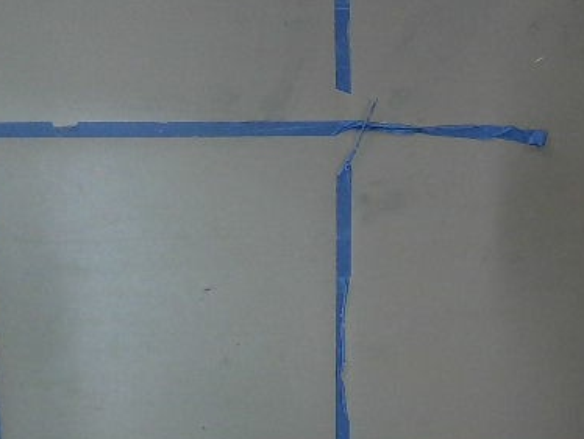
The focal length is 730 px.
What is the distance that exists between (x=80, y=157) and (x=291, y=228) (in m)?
0.14

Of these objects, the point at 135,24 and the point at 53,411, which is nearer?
the point at 135,24

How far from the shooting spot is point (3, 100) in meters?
0.48

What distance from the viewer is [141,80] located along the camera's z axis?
0.47 metres

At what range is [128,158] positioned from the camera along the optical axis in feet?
1.59

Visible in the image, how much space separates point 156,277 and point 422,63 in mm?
226

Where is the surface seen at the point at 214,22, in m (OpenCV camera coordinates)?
(-0.049, -0.125, 0.466)

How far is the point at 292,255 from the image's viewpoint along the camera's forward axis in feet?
1.61

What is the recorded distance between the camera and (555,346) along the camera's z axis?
1.612 ft

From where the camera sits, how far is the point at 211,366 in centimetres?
50.7

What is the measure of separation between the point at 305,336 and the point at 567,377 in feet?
0.61

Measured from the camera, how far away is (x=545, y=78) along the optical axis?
460 mm

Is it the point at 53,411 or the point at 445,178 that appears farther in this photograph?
the point at 53,411

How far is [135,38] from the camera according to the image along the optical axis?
0.47 metres

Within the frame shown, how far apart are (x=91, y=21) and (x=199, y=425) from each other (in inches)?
11.02

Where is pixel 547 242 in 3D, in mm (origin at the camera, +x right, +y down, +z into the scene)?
(173, 16, 479)

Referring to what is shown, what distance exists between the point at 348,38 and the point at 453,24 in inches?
2.67

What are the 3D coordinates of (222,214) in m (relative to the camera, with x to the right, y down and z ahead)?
(-0.046, -0.003, 0.488)

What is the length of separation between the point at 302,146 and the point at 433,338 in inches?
6.28

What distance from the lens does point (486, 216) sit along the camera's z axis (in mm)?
478
